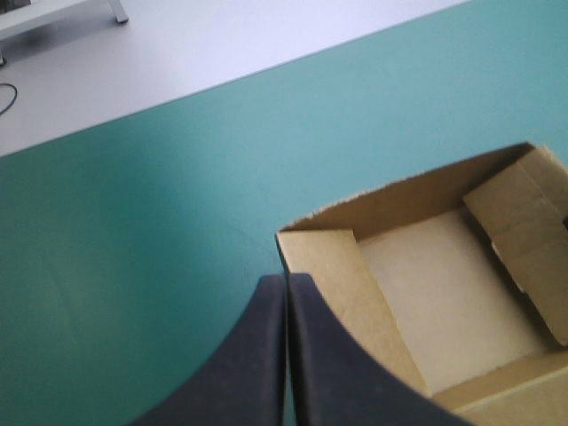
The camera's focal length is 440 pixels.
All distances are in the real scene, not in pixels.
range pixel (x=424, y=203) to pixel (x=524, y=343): 16.8 cm
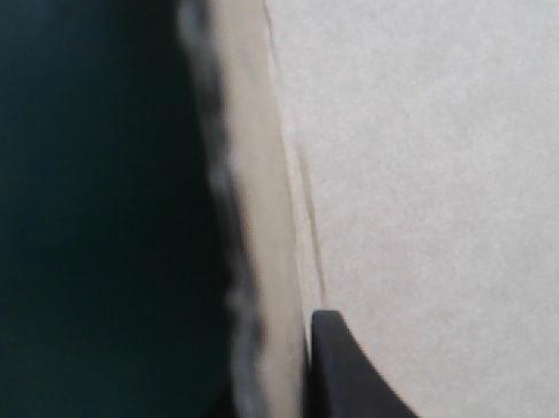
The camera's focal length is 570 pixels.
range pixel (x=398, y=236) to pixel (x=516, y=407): 7.9 cm
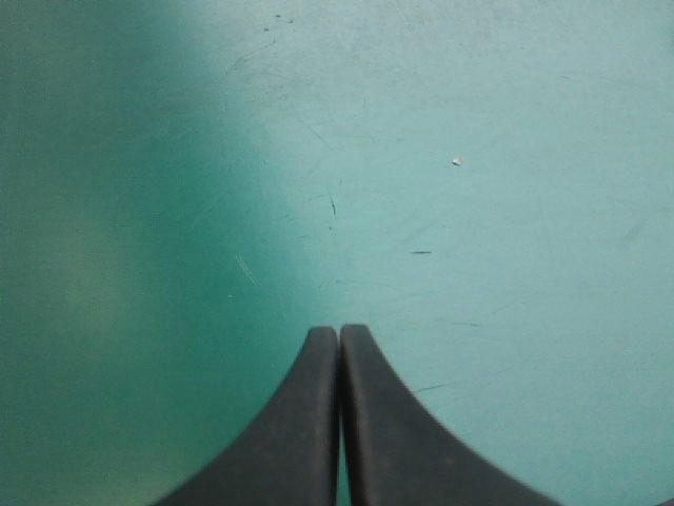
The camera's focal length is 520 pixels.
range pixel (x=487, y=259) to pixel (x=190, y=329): 14.3 cm
